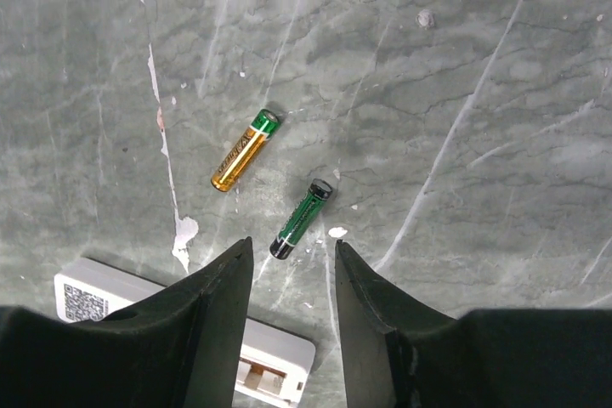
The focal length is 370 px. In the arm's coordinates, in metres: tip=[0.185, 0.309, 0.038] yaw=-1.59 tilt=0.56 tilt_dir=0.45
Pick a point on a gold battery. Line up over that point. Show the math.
Gold battery: at (263, 127)
Going straight down, the gripper lands at: (306, 227)
Error right in the image ≈ -0.018 m
Error up in the image ≈ 0.045 m
Image right, in the arm's axes = (cos(yaw), sin(yaw)) = (cos(-1.59), sin(-1.59)) = (-0.019, -1.000)
Image up, in the arm's axes = (-sin(yaw), cos(yaw)) = (1.000, -0.019)
Move = error right × image right + error up × image up = -0.018 × (-0.019, -1.000) + 0.045 × (1.000, -0.019) = (0.045, 0.017) m
Goal = tip + move = (0.185, 0.309) + (0.045, 0.017) = (0.230, 0.326) m
Length of the move = √(0.045² + 0.017²) = 0.048 m
Already lined up (within 0.02 m)? 0.048 ≥ 0.02, so no
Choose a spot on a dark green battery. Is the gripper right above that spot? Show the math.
Dark green battery: at (308, 208)
Going straight down, the gripper lands at: (306, 227)
Error right in the image ≈ 0.001 m
Error up in the image ≈ 0.010 m
Image right, in the arm's axes = (cos(yaw), sin(yaw)) = (cos(-1.59), sin(-1.59)) = (-0.019, -1.000)
Image up, in the arm's axes = (-sin(yaw), cos(yaw)) = (1.000, -0.019)
Move = error right × image right + error up × image up = 0.001 × (-0.019, -1.000) + 0.010 × (1.000, -0.019) = (0.010, -0.001) m
Goal = tip + move = (0.185, 0.309) + (0.010, -0.001) = (0.195, 0.308) m
Length of the move = √(0.010² + (-0.001)²) = 0.010 m
Lined up (within 0.02 m)? 0.010 < 0.02, so yes
